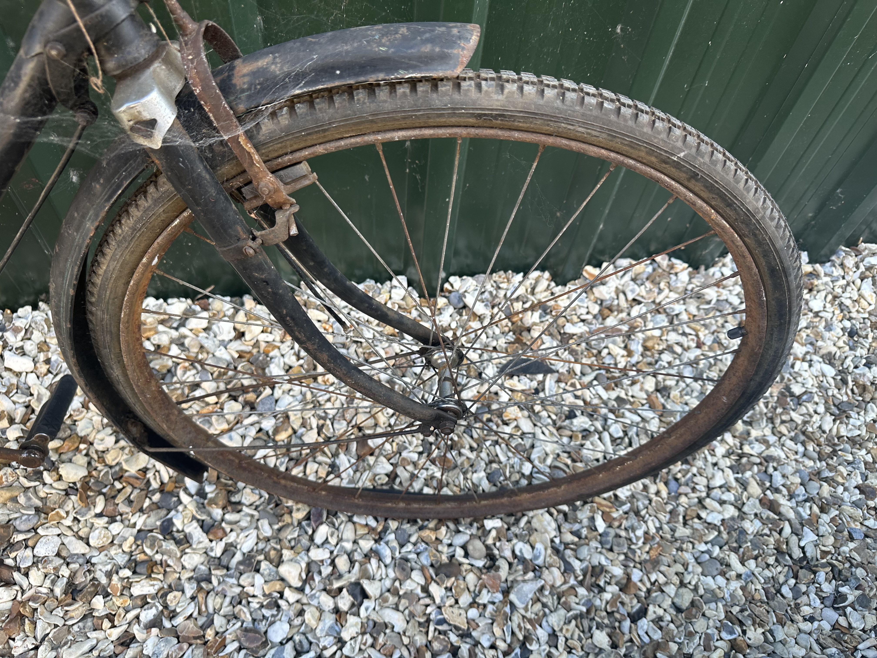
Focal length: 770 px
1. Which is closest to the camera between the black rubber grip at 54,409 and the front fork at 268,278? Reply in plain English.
Looking at the black rubber grip at 54,409 and the front fork at 268,278, the camera sits closer to the front fork.
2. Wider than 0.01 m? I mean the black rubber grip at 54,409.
yes
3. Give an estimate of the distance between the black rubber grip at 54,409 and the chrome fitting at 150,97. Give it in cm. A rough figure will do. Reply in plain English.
Between the black rubber grip at 54,409 and the chrome fitting at 150,97, the distance is 42 cm.
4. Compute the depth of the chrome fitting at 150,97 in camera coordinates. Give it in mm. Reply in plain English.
In this image, the depth of the chrome fitting at 150,97 is roughly 499 mm.
